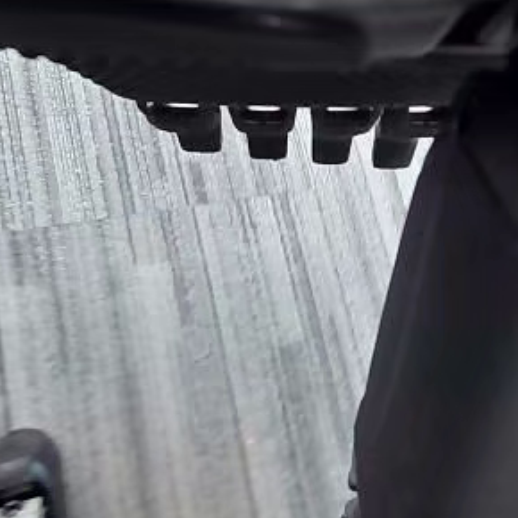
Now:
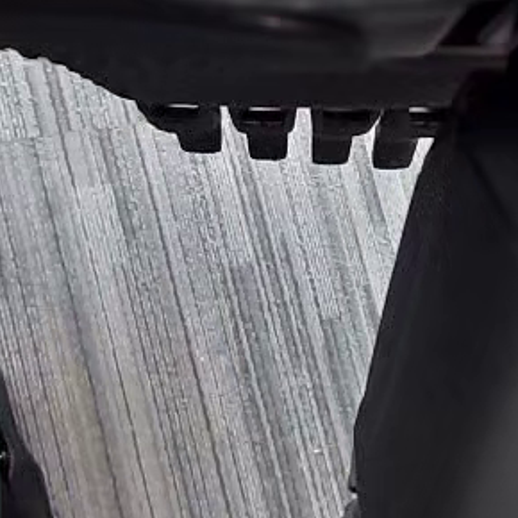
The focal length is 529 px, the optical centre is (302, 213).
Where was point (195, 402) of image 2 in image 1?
[241, 488]
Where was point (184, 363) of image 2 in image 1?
[232, 446]
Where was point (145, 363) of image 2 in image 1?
[194, 444]
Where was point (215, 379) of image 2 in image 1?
[262, 464]
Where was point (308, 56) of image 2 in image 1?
on the gripper
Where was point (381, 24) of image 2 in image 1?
on the gripper
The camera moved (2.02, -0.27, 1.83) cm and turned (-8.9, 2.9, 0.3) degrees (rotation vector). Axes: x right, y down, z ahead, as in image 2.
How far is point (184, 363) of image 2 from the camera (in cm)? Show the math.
Same point in image 1: (232, 446)
Lens distortion: small
Without the rotation = (232, 446) rotated by (8.9, -2.9, -0.3) degrees = (210, 355)
Disparity in x = 210 - 184 = 26 px
Pixels from centre = 210 - 302 = -92 px
Depth = (focal length * move right - pixels from centre * move ahead) / disparity = (529 * 2.02 - (-92) * 1.83) / 26 = (1068.58 - (-168.36)) / 26 = 1236.94 / 26 = 47.6 cm
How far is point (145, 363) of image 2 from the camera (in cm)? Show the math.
Same point in image 1: (194, 444)
Lens distortion: small
Without the rotation = (194, 444) rotated by (8.9, -2.9, -0.3) degrees = (173, 354)
Disparity in x = 173 - 145 = 28 px
Pixels from centre = 173 - 302 = -129 px
Depth = (focal length * move right - pixels from centre * move ahead) / disparity = (529 * 2.02 - (-129) * 1.83) / 28 = (1068.58 - (-236.07)) / 28 = 1304.65 / 28 = 46.6 cm
